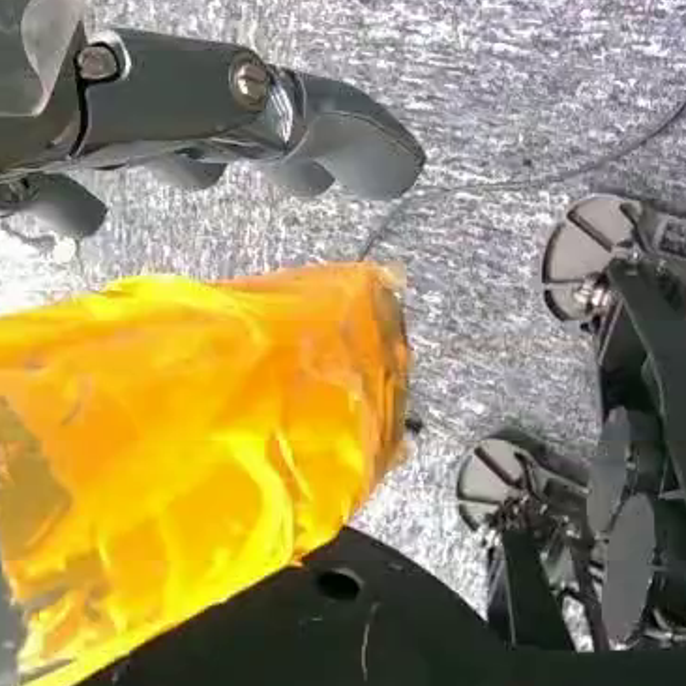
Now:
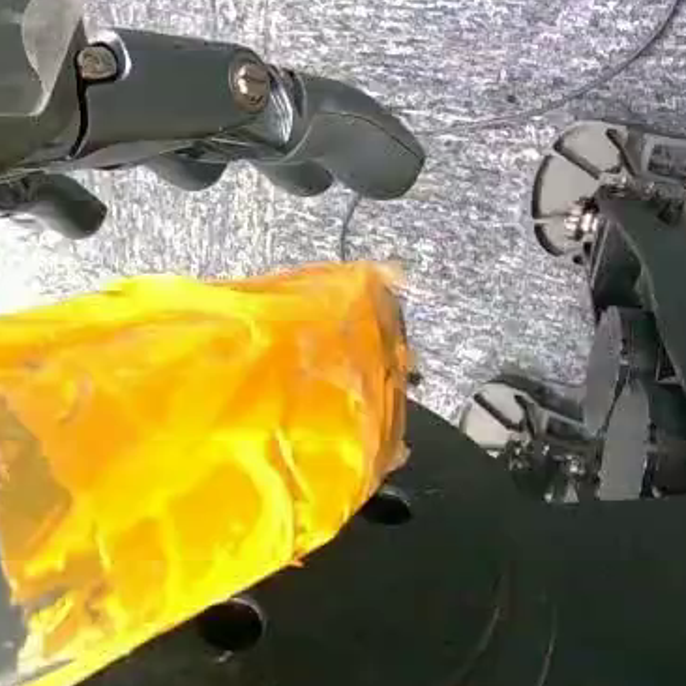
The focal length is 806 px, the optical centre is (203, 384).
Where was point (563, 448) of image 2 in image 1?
[560, 509]
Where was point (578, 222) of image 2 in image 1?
[589, 295]
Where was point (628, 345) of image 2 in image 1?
[636, 452]
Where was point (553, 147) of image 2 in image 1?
[567, 215]
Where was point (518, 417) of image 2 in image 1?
[517, 474]
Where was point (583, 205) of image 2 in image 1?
[595, 280]
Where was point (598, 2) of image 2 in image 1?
[619, 78]
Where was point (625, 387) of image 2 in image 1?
[630, 496]
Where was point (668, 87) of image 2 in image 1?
[683, 166]
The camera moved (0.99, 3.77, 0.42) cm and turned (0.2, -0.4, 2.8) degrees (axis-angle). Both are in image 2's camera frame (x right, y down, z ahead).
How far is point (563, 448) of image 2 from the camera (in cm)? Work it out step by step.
In image 1: (560, 509)
Lens distortion: small
Without the rotation = (560, 509) rotated by (-0.2, 0.4, -2.8) degrees = (573, 494)
Parallax in y = 494 - 448 = 46 px
Pixels from centre = 494 - 384 = 110 px
Depth = (focal length · move down - pixels from centre · move ahead) / parallax = (806 · 3.77 - 110 · 0.42) / 46 = (3038.62 - 46.2) / 46 = 2992.42 / 46 = 65.1 cm
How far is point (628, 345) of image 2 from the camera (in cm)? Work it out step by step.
In image 1: (636, 452)
Lens distortion: small
Without the rotation = (636, 452) rotated by (-0.2, 0.4, -2.8) degrees = (646, 434)
Parallax in y = 434 - 345 = 89 px
Pixels from centre = 434 - 384 = 50 px
Depth = (focal length · move down - pixels from centre · move ahead) / parallax = (806 · 3.77 - 50 · 0.42) / 89 = (3038.62 - 21) / 89 = 3017.62 / 89 = 33.9 cm
